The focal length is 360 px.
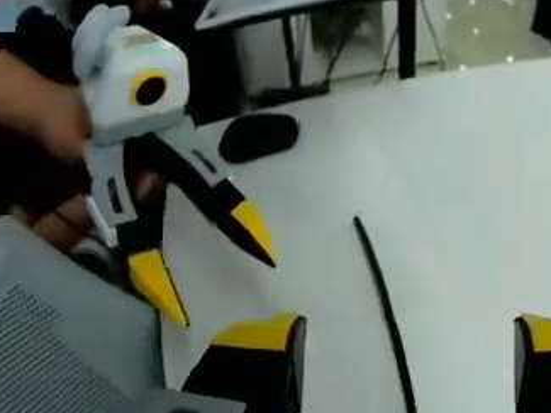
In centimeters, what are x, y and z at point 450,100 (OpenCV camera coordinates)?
(23.3, -14.2, 42.7)

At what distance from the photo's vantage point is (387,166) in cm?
37.1

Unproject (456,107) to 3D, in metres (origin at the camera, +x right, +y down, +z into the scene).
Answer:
(0.236, -0.130, 0.415)

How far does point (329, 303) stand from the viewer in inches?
11.28

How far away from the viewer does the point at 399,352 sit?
0.795 ft

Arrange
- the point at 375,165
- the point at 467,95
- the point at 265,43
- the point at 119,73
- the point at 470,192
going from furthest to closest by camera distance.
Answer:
the point at 265,43 > the point at 467,95 > the point at 375,165 > the point at 470,192 > the point at 119,73

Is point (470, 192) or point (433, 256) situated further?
point (470, 192)

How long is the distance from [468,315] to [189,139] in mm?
252

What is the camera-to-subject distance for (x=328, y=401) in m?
0.234

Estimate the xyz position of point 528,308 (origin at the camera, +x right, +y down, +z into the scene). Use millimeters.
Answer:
(193, 93, 230)

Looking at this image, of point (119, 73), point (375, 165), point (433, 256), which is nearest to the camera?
point (119, 73)

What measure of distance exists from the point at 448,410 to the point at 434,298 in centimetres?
9.5

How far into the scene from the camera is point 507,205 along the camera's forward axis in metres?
0.298

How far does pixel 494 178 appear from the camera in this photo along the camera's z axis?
1.063ft

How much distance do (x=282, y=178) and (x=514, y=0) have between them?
3.890 meters

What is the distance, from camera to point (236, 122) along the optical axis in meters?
0.443

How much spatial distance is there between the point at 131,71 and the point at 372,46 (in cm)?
213.2

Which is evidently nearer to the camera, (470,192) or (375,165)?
(470,192)

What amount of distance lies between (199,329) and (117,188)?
14.0 cm

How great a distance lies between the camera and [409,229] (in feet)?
1.026

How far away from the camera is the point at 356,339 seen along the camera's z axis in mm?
260

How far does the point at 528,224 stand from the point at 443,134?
0.515ft

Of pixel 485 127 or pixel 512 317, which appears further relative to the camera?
pixel 485 127
